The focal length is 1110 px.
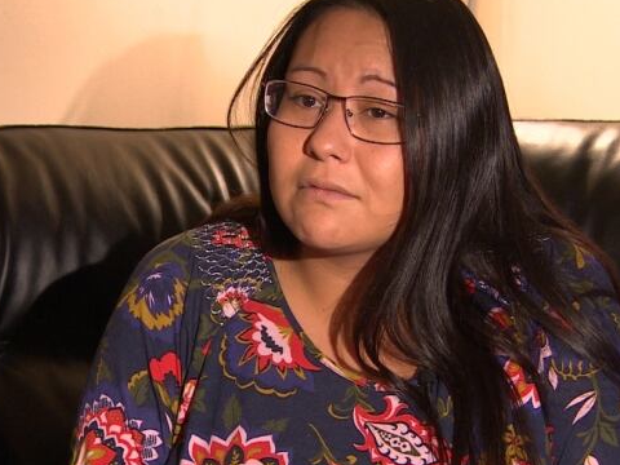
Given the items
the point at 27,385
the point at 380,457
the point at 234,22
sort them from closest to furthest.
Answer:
1. the point at 380,457
2. the point at 27,385
3. the point at 234,22

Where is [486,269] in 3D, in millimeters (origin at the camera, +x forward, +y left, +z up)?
(1244, -195, -41)

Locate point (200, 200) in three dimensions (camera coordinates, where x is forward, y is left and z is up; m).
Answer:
(1.53, 0.15, 0.04)

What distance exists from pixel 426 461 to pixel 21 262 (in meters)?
0.57

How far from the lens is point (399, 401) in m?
1.15

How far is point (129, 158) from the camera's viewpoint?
4.94ft

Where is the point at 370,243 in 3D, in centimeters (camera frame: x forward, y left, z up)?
(118, -6, -1)

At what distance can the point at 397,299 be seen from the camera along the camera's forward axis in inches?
46.3

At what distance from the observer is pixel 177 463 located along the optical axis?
3.79 ft

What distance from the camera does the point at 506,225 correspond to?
1249 mm

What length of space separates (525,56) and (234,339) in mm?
1346

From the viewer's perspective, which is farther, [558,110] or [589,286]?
[558,110]

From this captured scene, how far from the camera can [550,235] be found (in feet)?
4.28

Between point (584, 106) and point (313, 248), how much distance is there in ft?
3.96

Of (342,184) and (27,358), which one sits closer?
(342,184)

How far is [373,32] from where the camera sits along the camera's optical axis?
3.78 feet

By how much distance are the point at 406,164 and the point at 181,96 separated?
950mm

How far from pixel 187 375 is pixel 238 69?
3.27ft

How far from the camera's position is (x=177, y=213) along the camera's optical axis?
1.50 m

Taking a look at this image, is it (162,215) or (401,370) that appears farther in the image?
(162,215)

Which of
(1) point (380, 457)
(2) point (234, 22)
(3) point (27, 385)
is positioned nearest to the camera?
(1) point (380, 457)

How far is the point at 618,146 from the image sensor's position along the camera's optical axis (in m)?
1.66

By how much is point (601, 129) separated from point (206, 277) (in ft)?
2.51
